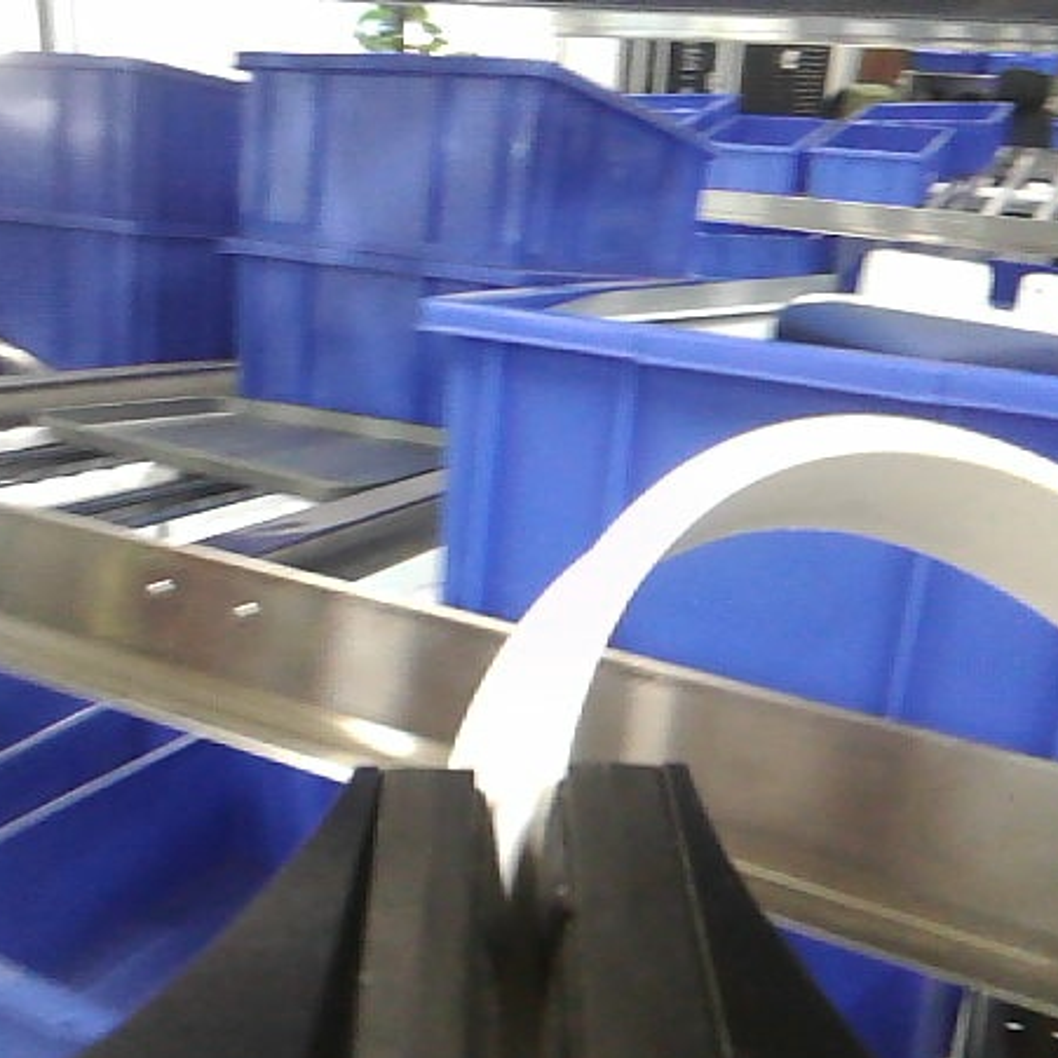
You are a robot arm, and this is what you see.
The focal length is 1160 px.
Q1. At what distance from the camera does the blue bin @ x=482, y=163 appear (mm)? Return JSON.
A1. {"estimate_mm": 962}

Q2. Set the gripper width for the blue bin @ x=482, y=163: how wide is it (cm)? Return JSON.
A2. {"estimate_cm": 15.9}

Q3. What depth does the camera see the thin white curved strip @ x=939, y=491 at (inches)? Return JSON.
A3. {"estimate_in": 7.4}

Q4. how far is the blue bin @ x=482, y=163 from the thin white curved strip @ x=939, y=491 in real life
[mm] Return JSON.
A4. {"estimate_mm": 829}

